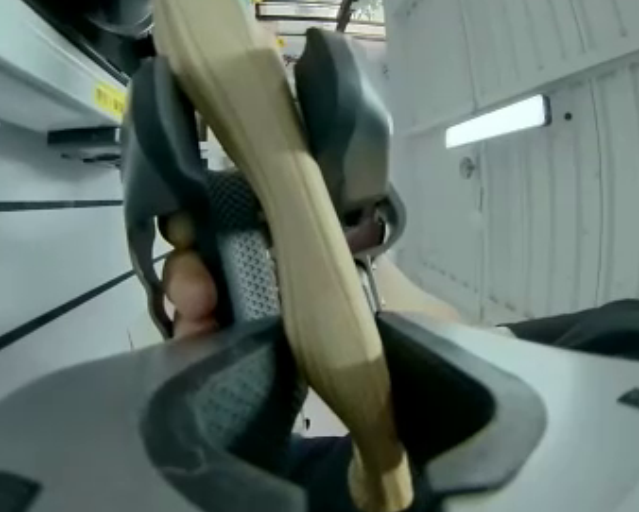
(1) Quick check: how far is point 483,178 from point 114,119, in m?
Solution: 2.764 metres
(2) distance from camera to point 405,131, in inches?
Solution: 132.3 inches
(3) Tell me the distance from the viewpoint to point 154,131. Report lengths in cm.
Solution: 7.8 centimetres
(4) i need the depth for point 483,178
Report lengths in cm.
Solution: 229.5 centimetres
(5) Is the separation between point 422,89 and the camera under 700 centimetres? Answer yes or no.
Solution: yes
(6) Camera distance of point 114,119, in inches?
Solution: 4.6 inches
